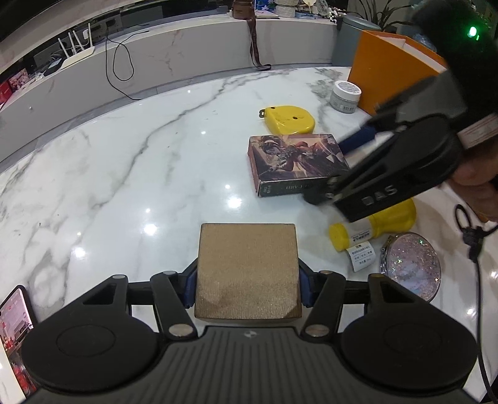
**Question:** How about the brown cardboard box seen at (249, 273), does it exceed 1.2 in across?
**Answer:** yes

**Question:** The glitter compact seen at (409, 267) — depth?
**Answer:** 16.2 cm

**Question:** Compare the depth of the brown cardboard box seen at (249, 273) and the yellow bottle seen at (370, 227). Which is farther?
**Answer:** the yellow bottle

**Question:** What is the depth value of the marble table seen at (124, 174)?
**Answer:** 22.2 cm

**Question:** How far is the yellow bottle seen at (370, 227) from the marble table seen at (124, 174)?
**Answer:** 24.3 cm

